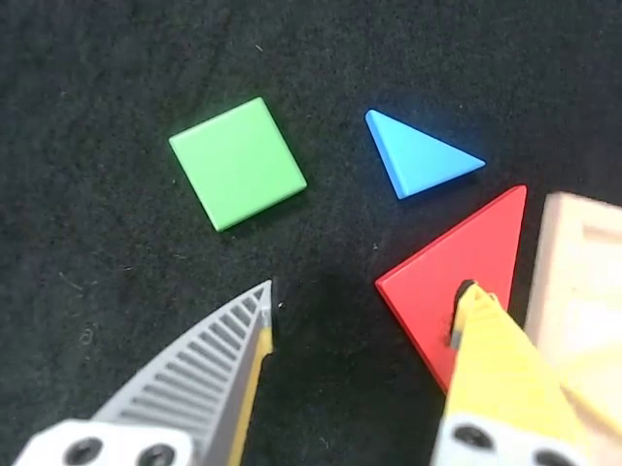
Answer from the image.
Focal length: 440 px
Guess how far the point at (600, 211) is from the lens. 167mm
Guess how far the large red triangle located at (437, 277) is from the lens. 156mm
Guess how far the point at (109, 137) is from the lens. 155mm
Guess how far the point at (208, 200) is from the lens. 148mm
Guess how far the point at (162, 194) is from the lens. 155mm
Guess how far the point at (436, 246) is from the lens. 157mm
